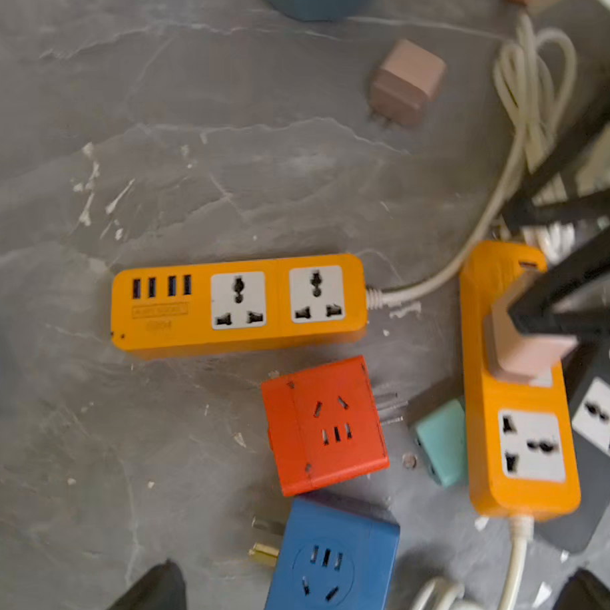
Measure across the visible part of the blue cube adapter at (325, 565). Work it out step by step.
Real span ≈ 5.7 cm
Opposite edges: (279, 553), (389, 583)
Apparent span = sqrt((389 - 279)^2 + (583 - 553)^2) = 114 px
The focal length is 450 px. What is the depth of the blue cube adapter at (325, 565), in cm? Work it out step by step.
Depth = focal length * real span / apparent span = 450 * 5.7 / 114 = 22.5 cm
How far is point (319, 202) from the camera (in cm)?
32.5
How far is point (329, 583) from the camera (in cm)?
22.3
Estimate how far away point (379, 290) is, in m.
0.314
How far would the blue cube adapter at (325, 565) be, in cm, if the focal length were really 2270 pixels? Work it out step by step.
Depth = focal length * real span / apparent span = 2270 * 5.7 / 114 = 113.5 cm
